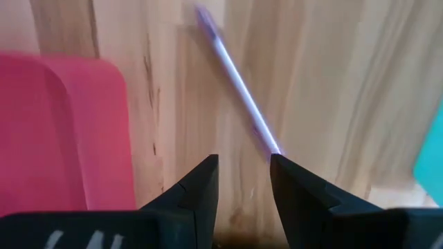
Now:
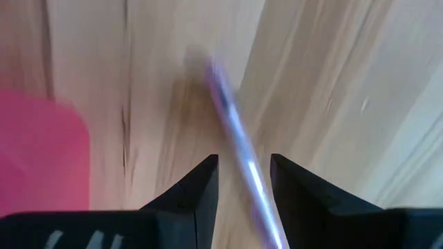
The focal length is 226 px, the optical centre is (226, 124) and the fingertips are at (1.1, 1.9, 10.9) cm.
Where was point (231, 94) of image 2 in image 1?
[216, 29]
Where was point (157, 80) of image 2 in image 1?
[165, 29]
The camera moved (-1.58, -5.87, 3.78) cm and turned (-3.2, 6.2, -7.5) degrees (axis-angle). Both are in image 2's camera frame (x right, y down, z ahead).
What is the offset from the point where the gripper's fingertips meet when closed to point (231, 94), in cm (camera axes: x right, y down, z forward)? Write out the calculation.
Same point in image 1: (216, 29)
Lens distortion: small
Corrected for the turn = (216, 29) rotated by (3.2, -6.2, 7.5) degrees = (205, 11)
Shift in y = 11 - 94 = -83 px
Pixels from centre = 11 - 124 = -113 px
Depth = (focal length * move down - pixels from centre * move ahead) / shift = (226 * (-5.87) - (-113) * 3.78) / (-83) = (-1326.62 - (-427.14)) / (-83) = -899.48 / (-83) = 10.8 cm
Right of the camera = (x - centre x) * depth / focal length = (231 - 226) * 10.8 / 226 = 0.2 cm
Down from the camera = (y - centre y) * depth / focal length = (94 - 124) * 10.8 / 226 = -1.4 cm
Offset = (right, down, depth) - fingertips = (0.2, -1.4, 10.8) - (1.1, 1.9, 10.9) = (-0.9, -3.3, -0.1) cm
Is that point where the fingertips would close? no
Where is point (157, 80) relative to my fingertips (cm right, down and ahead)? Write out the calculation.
Same point in image 1: (165, 29)
Lens distortion: small
Corrected for the turn = (165, 29) rotated by (3.2, -6.2, 7.5) degrees = (151, 1)
Shift in y = 1 - 80 = -79 px
Pixels from centre = 1 - 124 = -123 px
Depth = (focal length * move down - pixels from centre * move ahead) / shift = (226 * (-5.87) - (-123) * 3.78) / (-79) = (-1326.62 - (-464.94)) / (-79) = -861.68 / (-79) = 10.9 cm
Right of the camera = (x - centre x) * depth / focal length = (157 - 226) * 10.9 / 226 = -3.3 cm
Down from the camera = (y - centre y) * depth / focal length = (80 - 124) * 10.9 / 226 = -2.1 cm
Offset = (right, down, depth) - fingertips = (-3.3, -2.1, 10.9) - (1.1, 1.9, 10.9) = (-4.4, -4.0, 0.0) cm
Is that point where the fingertips would close? no
